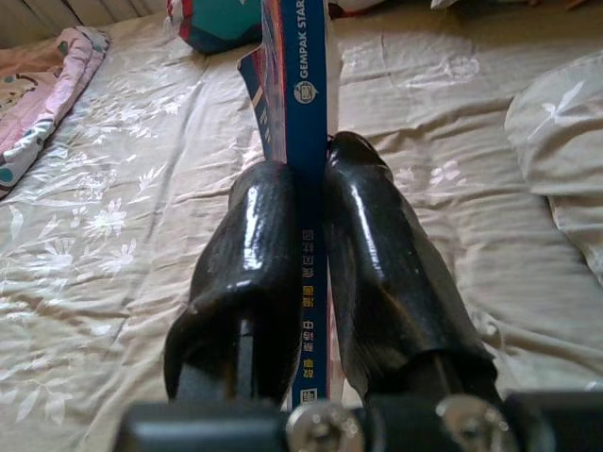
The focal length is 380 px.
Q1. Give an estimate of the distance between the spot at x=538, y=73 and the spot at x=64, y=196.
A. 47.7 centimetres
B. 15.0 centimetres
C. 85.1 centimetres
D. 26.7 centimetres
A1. C. 85.1 centimetres

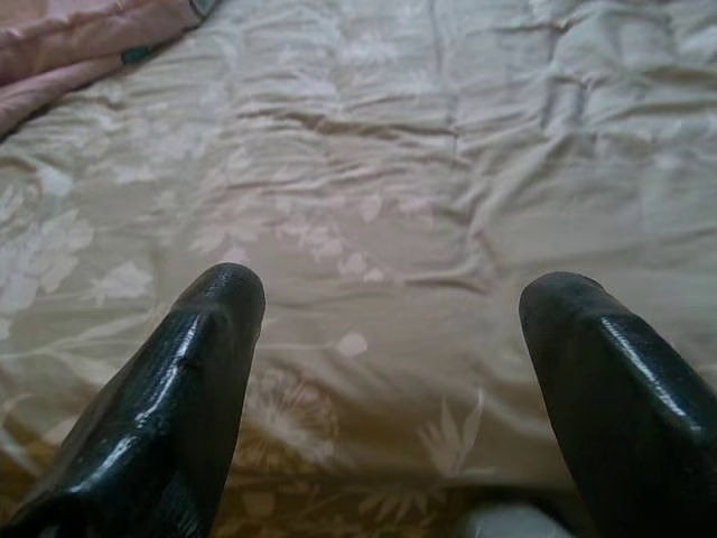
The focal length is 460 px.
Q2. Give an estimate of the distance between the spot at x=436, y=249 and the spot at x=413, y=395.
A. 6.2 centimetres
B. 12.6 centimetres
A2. B. 12.6 centimetres

